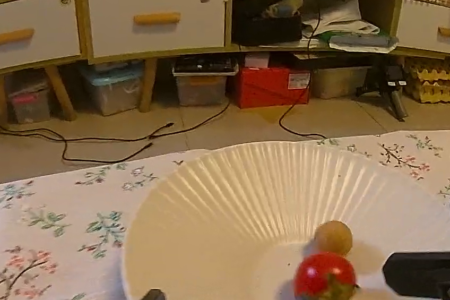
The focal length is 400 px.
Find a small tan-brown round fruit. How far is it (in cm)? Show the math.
Location: (332, 238)
Edge pixels: (315, 232), (352, 240)
Apparent size = √((352 − 315)² + (240 − 232)²) = 38 px
Real size ≈ 2.4 cm
Depth = focal length × real size ÷ apparent size = 400 × 2.4 ÷ 38 = 25.3 cm
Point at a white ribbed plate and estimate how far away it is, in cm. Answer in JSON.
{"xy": [220, 235], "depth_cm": 24.9}
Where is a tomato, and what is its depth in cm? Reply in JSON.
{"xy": [323, 276], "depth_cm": 19.7}
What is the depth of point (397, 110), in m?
1.167
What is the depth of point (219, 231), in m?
0.250
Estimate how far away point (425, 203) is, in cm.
25.4
